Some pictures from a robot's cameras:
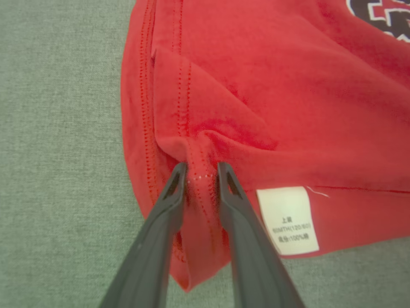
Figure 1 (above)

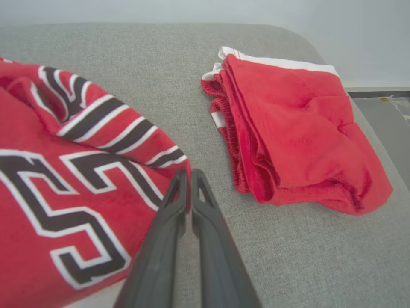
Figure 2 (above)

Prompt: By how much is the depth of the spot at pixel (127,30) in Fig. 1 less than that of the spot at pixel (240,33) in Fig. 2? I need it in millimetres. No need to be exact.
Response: 187 mm

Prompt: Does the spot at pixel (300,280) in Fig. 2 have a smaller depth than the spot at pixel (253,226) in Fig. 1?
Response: nope

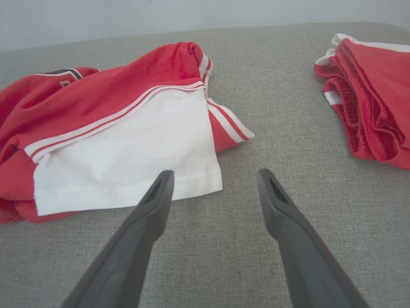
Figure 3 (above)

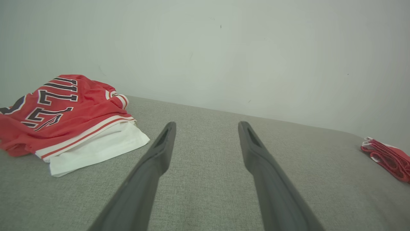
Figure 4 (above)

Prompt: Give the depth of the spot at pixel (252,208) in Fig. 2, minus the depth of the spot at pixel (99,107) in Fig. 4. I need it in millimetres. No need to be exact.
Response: -90 mm

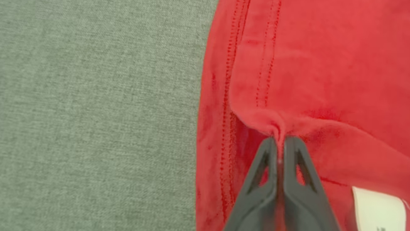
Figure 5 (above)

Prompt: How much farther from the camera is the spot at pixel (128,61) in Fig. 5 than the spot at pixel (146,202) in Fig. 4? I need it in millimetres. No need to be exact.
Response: 105 mm

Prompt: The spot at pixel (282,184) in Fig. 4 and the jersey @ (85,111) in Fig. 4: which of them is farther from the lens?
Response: the jersey @ (85,111) in Fig. 4

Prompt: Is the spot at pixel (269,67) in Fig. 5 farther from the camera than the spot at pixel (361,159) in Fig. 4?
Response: nope

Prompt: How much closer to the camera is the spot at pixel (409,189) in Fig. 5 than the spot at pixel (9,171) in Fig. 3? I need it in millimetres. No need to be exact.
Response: 37 mm

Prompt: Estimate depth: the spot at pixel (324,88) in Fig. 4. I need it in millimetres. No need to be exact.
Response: 642 mm

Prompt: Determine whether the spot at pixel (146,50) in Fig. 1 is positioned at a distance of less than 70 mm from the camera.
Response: nope

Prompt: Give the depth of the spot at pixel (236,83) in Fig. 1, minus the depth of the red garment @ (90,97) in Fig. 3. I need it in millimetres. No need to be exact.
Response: -55 mm

